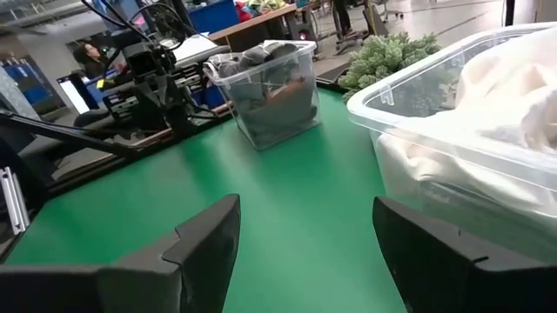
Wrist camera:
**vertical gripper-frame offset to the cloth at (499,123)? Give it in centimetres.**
2.2 centimetres up

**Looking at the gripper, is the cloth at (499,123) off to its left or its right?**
Right

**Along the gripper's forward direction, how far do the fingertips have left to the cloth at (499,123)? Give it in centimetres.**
Roughly 4.7 centimetres

